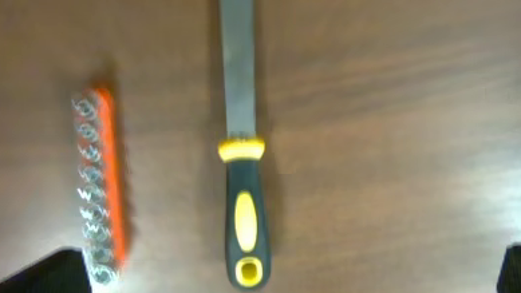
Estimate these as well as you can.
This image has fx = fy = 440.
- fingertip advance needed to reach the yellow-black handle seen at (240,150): 14.0 cm
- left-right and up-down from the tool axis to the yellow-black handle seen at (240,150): 3.2 cm left and 5.3 cm down
